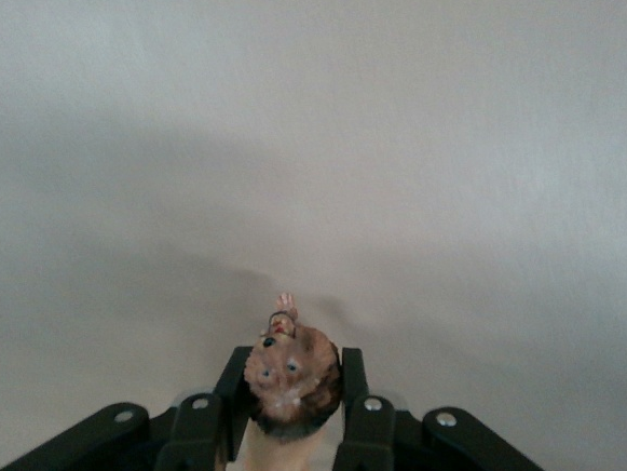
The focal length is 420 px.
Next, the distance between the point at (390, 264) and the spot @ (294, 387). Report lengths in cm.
About 10.3 cm apart.

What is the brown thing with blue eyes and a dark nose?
a small animal figurine

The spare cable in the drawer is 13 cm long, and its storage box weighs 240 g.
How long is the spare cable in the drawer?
The spare cable is 13 cm long.

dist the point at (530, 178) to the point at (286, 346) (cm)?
My estimate is 15.0 cm.

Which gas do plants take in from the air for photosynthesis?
Plants take in carbon dioxide for photosynthesis.

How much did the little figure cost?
I can't tell its price from the photo.

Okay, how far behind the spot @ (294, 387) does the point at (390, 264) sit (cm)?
Estimated 8.7 cm.

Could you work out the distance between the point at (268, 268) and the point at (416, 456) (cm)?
Estimated: 13.0 cm.

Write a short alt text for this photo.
A small brown animal figurine between black gripper jaws against a plain, pale grey background.

